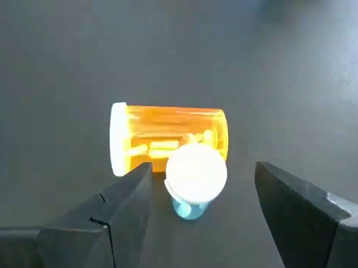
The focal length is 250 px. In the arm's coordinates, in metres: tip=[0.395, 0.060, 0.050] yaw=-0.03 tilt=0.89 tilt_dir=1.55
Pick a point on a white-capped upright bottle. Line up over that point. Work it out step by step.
White-capped upright bottle: pixel (194, 180)
Going straight down, the gripper lands at: (210, 175)
Error right in the image ≈ -0.008 m
Error up in the image ≈ -0.004 m
Image right, in the arm's axes = (cos(yaw), sin(yaw)) = (cos(-0.03), sin(-0.03)) = (1.000, -0.030)
Image up, in the arm's axes = (-sin(yaw), cos(yaw)) = (0.030, 1.000)
Move = error right × image right + error up × image up = -0.008 × (1.000, -0.030) + (-0.004) × (0.030, 1.000) = (-0.008, -0.004) m
Goal = tip + move = (0.395, 0.060) + (-0.008, -0.004) = (0.387, 0.056) m
Length of the move = √((-0.008)² + (-0.004)²) = 0.009 m
Lined up before moving (within 0.02 m)? 0.009 < 0.02, so yes
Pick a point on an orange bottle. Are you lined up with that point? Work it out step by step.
Orange bottle: pixel (169, 141)
Going straight down, the gripper lands at: (210, 175)
Error right in the image ≈ -0.022 m
Error up in the image ≈ 0.033 m
Image right, in the arm's axes = (cos(yaw), sin(yaw)) = (cos(-0.03), sin(-0.03)) = (1.000, -0.030)
Image up, in the arm's axes = (-sin(yaw), cos(yaw)) = (0.030, 1.000)
Move = error right × image right + error up × image up = -0.022 × (1.000, -0.030) + 0.033 × (0.030, 1.000) = (-0.021, 0.034) m
Goal = tip + move = (0.395, 0.060) + (-0.021, 0.034) = (0.374, 0.094) m
Length of the move = √((-0.021)² + 0.034²) = 0.040 m
Lined up (within 0.02 m)? 0.040 ≥ 0.02, so no
